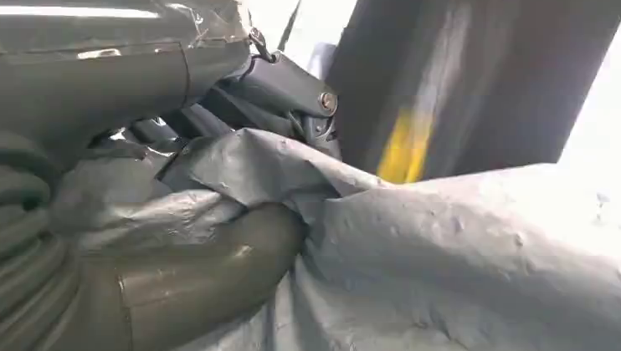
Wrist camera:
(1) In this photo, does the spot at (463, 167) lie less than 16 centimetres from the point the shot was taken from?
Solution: No
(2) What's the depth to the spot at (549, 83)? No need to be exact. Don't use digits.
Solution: Nineteen centimetres
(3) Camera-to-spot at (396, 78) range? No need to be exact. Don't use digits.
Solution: Twenty-two centimetres
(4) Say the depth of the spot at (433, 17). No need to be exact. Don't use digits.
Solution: Twenty-one centimetres
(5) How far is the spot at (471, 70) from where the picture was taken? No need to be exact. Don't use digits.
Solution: Twenty centimetres
